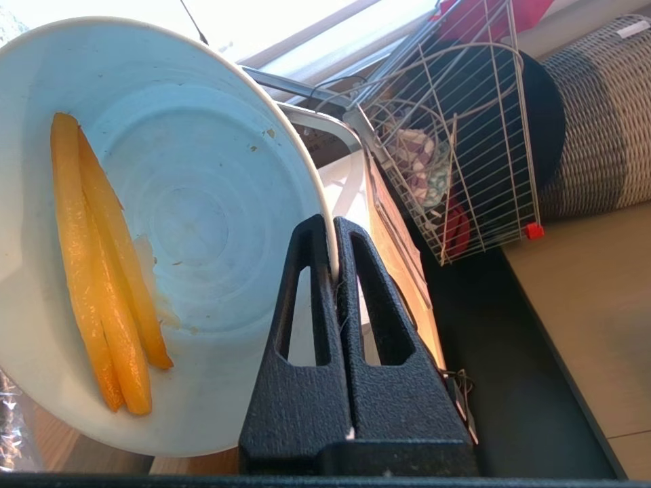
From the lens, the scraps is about 149 millimeters away.
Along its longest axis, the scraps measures 103 millimeters.
